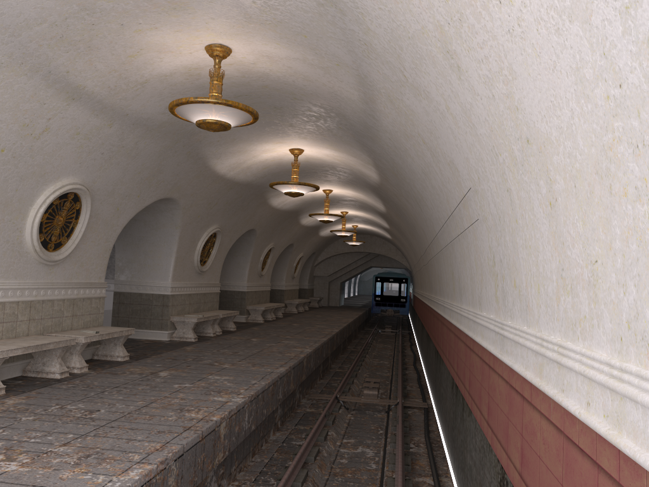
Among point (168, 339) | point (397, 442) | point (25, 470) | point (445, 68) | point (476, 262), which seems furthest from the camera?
point (168, 339)

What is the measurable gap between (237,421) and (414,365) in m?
11.2

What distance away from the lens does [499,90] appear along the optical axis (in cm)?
269

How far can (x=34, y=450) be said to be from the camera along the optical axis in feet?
14.4

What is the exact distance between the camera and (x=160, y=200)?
1094 centimetres

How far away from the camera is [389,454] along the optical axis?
7876 millimetres

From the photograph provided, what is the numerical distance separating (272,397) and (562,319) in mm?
6239

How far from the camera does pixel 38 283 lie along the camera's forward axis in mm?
7636

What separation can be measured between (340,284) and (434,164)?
89.1 feet

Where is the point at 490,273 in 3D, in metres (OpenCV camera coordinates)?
(1.24, 0.23, 4.20)

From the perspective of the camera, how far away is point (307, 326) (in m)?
17.5

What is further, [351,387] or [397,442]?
[351,387]

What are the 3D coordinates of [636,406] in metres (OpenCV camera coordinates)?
(0.90, 0.47, 1.61)

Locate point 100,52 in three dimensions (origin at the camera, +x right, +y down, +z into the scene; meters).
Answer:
(-2.40, -2.04, 6.02)

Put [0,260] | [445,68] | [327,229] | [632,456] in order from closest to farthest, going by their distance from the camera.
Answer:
1. [632,456]
2. [445,68]
3. [0,260]
4. [327,229]

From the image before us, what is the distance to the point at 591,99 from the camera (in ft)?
5.71

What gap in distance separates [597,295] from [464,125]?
2.00 metres

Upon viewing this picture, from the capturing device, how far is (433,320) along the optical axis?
38.6 ft

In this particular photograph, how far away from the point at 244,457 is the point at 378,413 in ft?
14.7

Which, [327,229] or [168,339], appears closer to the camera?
[168,339]

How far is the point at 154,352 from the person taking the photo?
1011 cm

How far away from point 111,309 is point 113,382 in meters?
5.37
